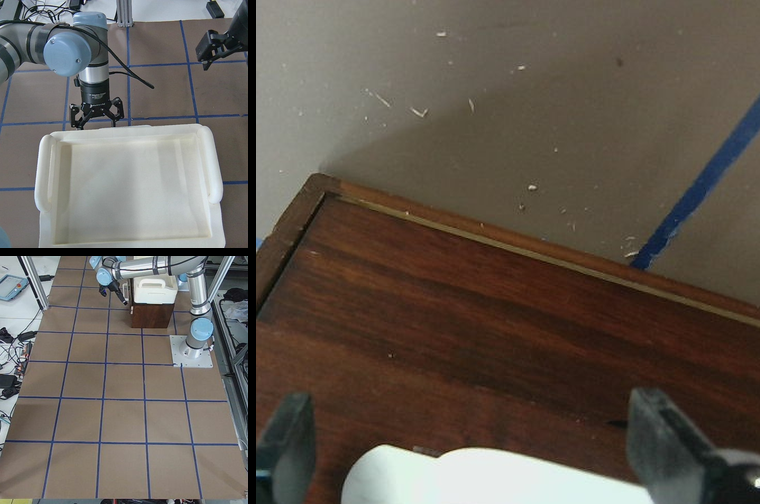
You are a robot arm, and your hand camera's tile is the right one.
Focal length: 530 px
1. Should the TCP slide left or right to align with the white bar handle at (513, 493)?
Easy: right.
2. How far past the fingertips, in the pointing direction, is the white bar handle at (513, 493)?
1 cm forward.
